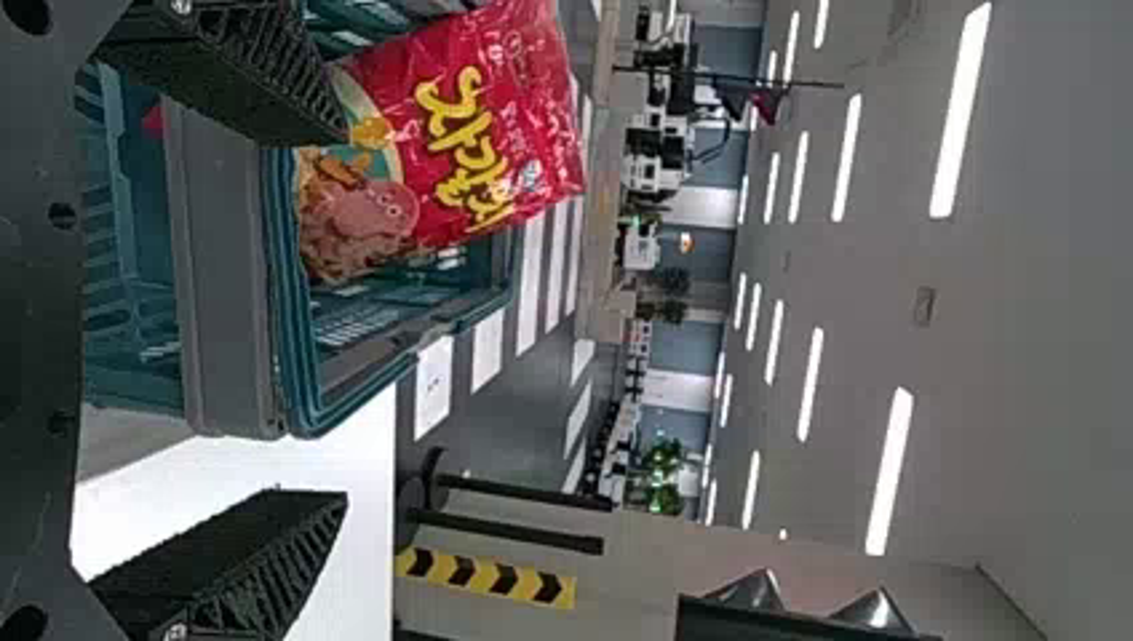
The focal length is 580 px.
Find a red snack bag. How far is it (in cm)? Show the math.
Pixel: (458, 164)
Edges: (398, 40), (465, 240)
Size in the image = sqrt((465 - 398)^2 + (240 - 40)^2) = 211 px
Actual size ≈ 14.5 cm
Depth = focal length * actual size / size in the image = 580 * 14.5 / 211 = 39.9 cm
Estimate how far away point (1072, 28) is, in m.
2.64
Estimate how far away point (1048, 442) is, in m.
2.45
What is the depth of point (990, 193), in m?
3.14
